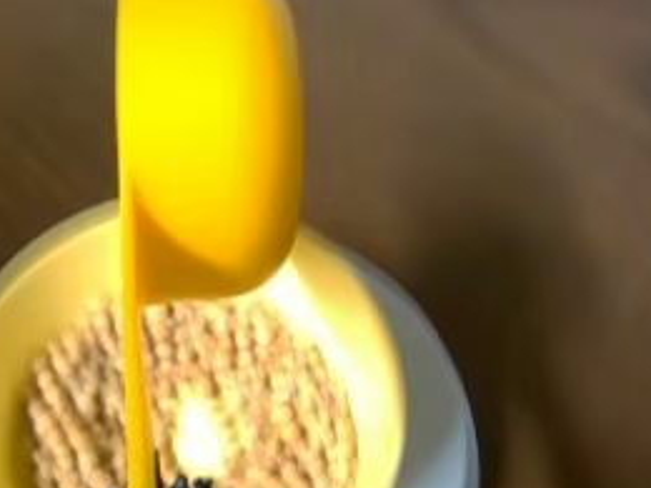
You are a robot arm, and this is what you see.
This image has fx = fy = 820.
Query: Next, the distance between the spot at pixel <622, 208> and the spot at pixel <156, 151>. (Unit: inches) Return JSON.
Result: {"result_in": 9.8}
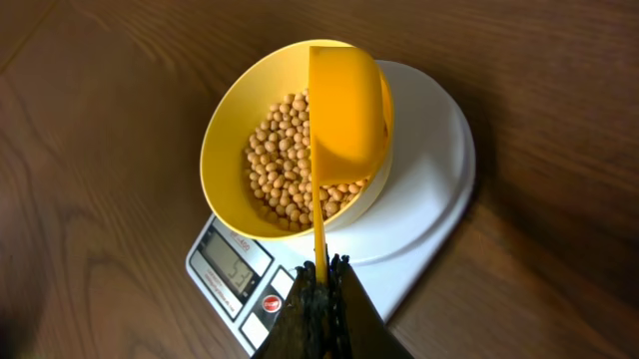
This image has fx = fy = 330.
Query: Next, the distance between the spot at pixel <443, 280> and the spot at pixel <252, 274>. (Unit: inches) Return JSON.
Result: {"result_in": 5.0}
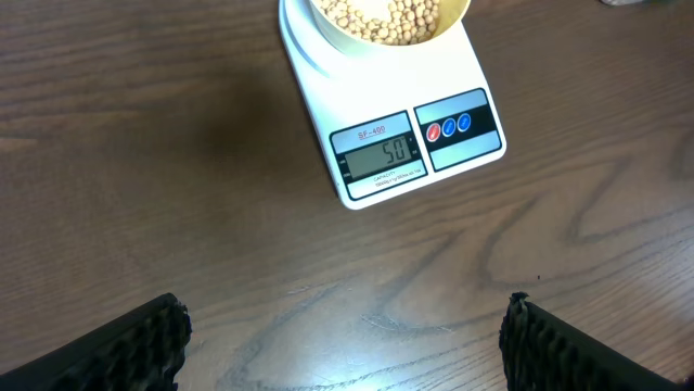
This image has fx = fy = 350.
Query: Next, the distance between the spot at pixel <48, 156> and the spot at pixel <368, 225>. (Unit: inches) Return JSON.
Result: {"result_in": 9.6}
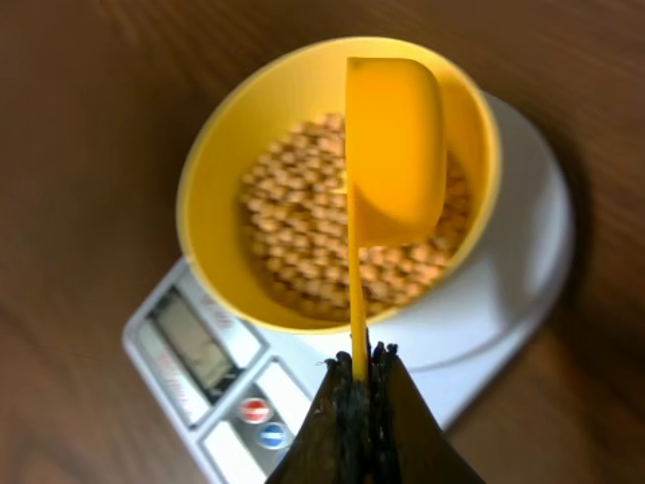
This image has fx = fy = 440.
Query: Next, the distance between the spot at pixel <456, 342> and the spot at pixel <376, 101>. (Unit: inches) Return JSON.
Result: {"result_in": 3.8}
